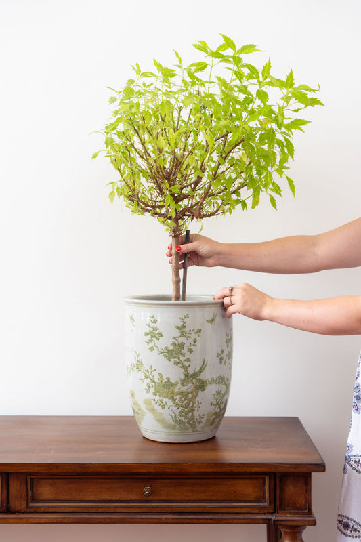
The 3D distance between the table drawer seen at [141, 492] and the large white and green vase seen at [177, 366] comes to 0.30 metres.
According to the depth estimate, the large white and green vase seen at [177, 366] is 1.91 metres from the camera.
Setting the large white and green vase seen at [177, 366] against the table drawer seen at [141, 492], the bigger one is the table drawer.
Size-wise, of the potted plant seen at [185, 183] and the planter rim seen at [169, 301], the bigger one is the potted plant.
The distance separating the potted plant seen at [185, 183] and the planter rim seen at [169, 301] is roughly 0.29 metres.
